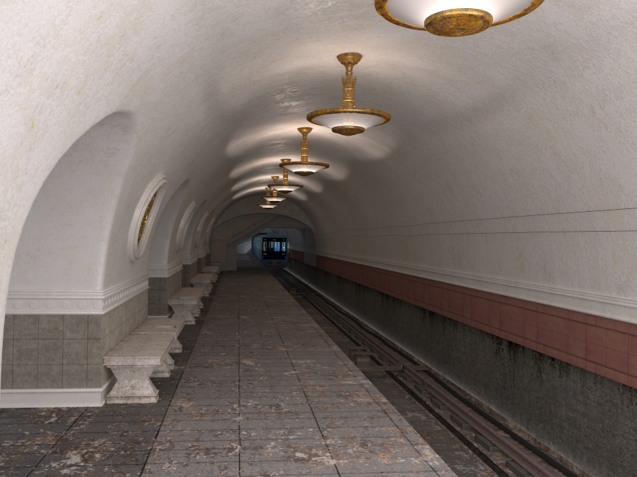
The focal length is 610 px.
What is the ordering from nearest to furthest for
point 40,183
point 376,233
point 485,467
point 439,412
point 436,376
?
1. point 40,183
2. point 485,467
3. point 439,412
4. point 436,376
5. point 376,233

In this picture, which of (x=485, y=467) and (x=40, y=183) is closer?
(x=40, y=183)

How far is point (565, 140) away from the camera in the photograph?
6.73 metres

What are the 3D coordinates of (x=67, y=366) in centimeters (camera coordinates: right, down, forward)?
(-265, 135, 639)

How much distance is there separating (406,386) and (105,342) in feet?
22.9

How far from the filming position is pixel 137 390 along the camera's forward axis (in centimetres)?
660

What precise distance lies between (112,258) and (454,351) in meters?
7.49

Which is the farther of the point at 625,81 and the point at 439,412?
the point at 439,412

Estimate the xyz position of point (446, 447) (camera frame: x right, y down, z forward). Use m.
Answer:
(1.83, 2.99, 8.73)

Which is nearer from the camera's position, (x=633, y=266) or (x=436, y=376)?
(x=633, y=266)

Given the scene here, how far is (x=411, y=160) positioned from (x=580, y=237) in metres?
4.56

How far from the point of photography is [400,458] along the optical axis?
16.7ft

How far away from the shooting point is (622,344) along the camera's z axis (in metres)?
6.65

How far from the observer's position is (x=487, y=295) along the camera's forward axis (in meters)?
10.2

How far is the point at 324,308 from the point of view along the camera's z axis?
24.2 metres

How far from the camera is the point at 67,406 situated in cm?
637

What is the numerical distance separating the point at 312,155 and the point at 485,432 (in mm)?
8950

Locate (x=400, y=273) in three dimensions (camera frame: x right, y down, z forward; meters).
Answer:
(2.10, 0.89, 15.68)

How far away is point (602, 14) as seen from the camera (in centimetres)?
479

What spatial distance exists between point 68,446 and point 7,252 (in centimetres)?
232

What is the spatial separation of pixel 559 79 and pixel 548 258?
2.94m

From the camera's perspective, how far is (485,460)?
8.28 meters

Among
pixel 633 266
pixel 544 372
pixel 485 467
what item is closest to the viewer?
pixel 633 266
